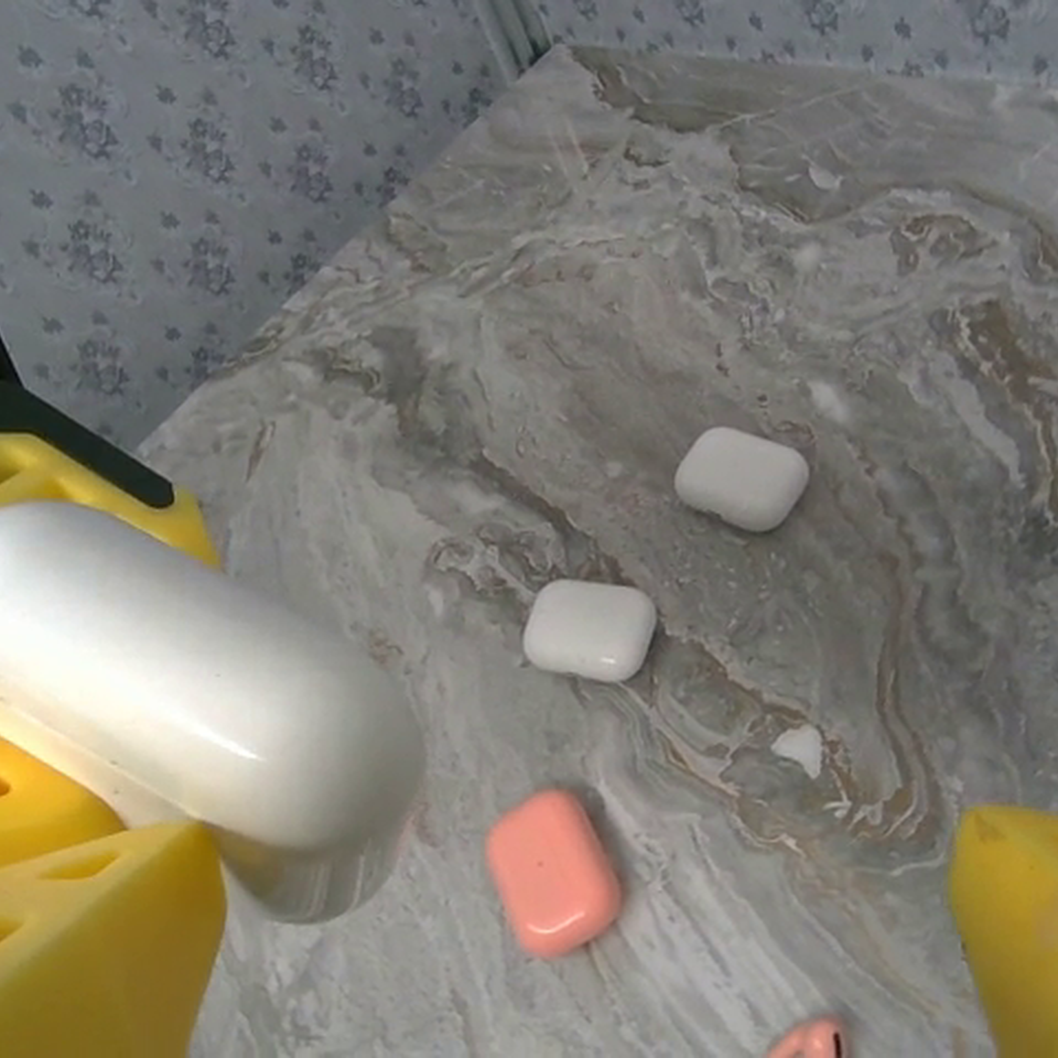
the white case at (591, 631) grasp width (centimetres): 6
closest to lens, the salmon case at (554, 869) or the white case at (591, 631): salmon case
